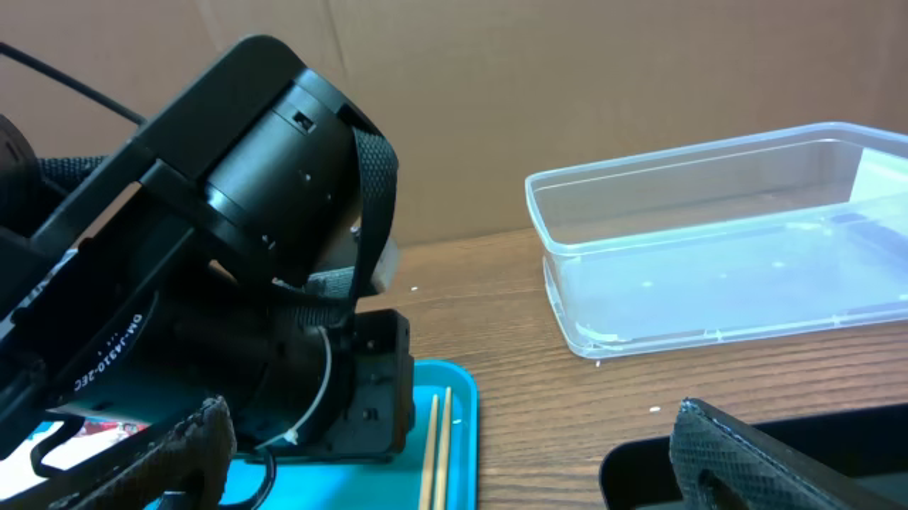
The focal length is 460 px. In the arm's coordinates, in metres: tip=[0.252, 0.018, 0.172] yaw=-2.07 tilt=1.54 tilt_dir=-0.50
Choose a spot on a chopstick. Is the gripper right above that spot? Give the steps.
Chopstick: pixel (433, 417)
Where the gripper would land: below the picture
Gap right in the picture ≈ -0.050 m
Gap up in the picture ≈ 0.185 m
Picture right, in the arm's axes = (cos(yaw), sin(yaw)) = (cos(-2.07), sin(-2.07)) = (-0.479, -0.878)
Picture up, in the arm's axes = (-sin(yaw), cos(yaw)) = (0.878, -0.479)
Move = gap right × picture right + gap up × picture up = -0.050 × (-0.479, -0.878) + 0.185 × (0.878, -0.479) = (0.186, -0.045) m
New position = tip + move = (0.252, 0.018) + (0.186, -0.045) = (0.438, -0.027) m
Distance to move = √(0.186² + (-0.045)²) = 0.191 m
Lined up (within 0.02 m)? 0.191 ≥ 0.02, so no
